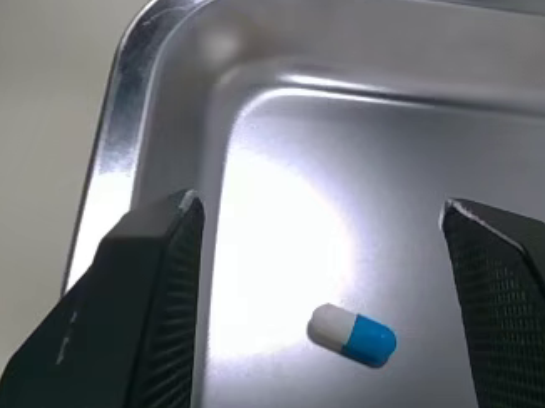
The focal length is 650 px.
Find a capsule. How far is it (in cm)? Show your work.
Pixel: (338, 330)
Opposite edges: (311, 318), (391, 351)
Span in pixels = sqrt((391 - 311)^2 + (351 - 318)^2) = 87 px
Actual span: about 2.1 cm
Depth = focal length * actual span / span in pixels = 650 * 2.1 / 87 = 15.7 cm
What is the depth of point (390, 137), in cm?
19.2
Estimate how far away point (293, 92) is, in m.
0.191
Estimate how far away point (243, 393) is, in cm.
15.3
